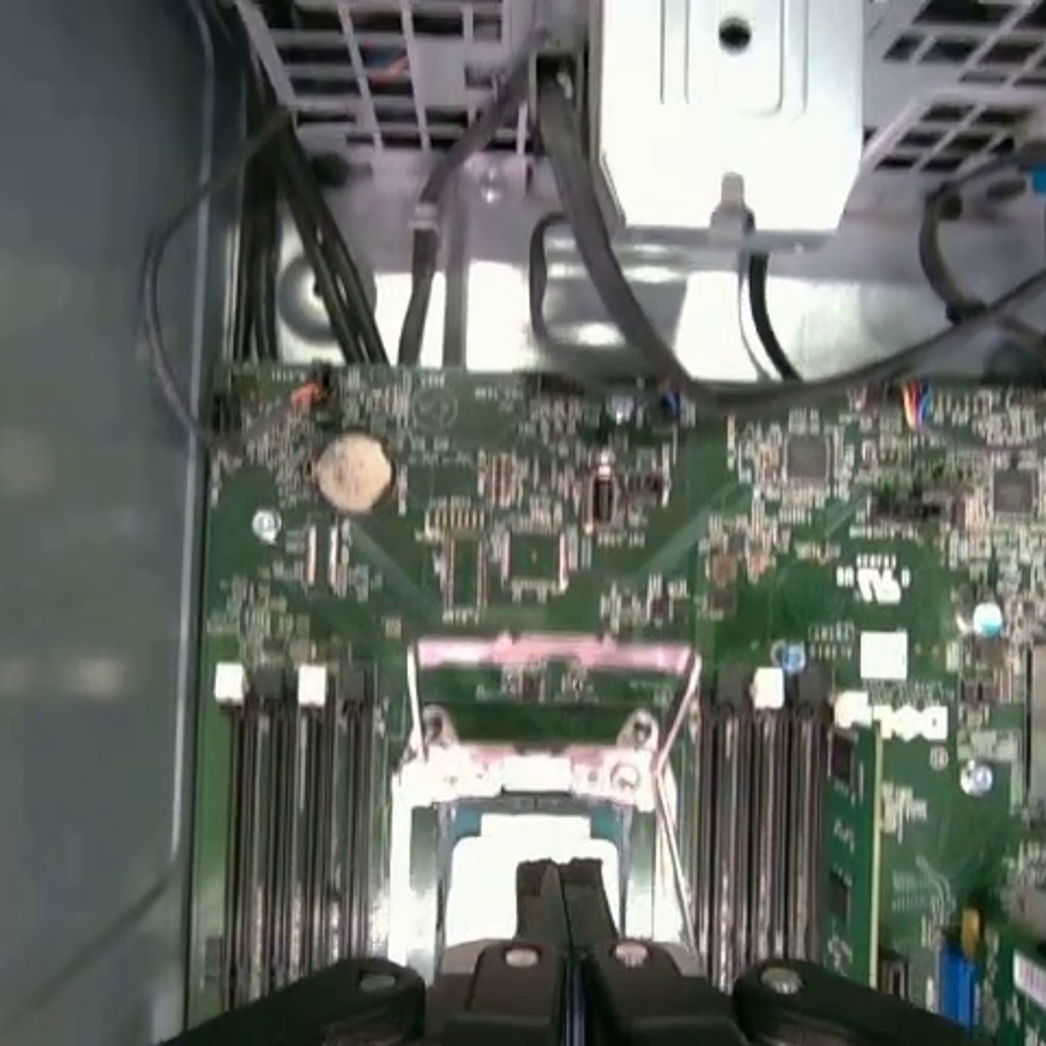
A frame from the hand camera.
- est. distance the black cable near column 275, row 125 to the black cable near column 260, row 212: 32 mm
